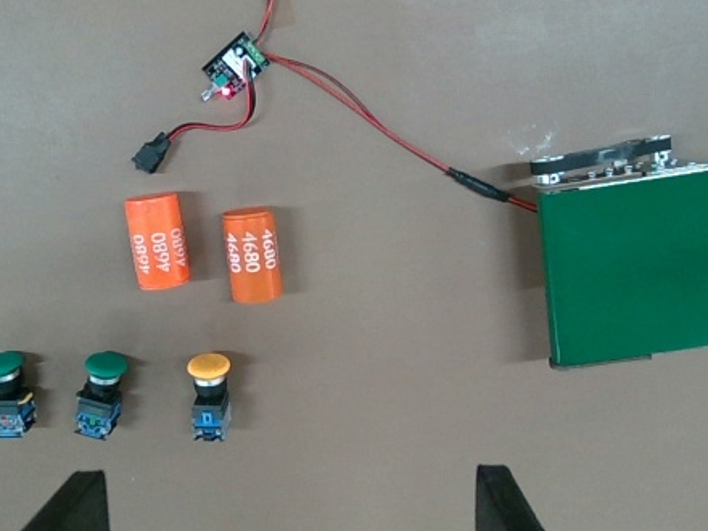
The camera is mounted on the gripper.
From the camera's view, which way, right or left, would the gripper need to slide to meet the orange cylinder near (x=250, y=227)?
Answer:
Left.
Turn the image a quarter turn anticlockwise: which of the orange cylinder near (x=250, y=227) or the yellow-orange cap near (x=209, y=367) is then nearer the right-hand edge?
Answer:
The yellow-orange cap.
